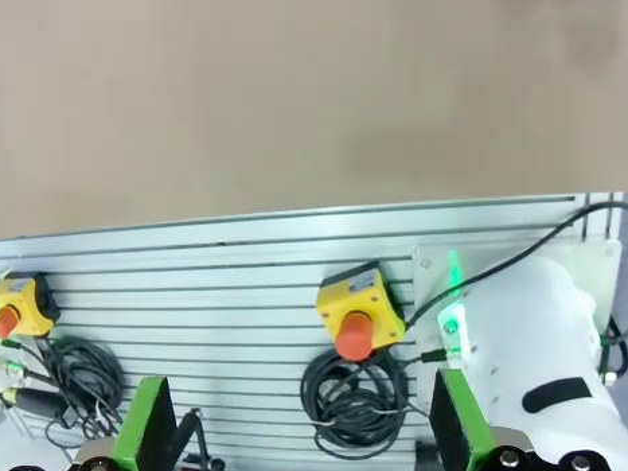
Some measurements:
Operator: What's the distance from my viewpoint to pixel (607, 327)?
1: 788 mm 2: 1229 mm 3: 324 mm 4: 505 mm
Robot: 4
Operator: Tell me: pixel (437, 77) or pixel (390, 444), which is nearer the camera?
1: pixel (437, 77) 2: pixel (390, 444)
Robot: 1
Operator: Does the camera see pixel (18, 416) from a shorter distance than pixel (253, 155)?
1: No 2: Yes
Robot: 1
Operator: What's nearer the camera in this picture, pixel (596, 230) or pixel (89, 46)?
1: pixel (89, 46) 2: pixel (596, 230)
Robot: 1
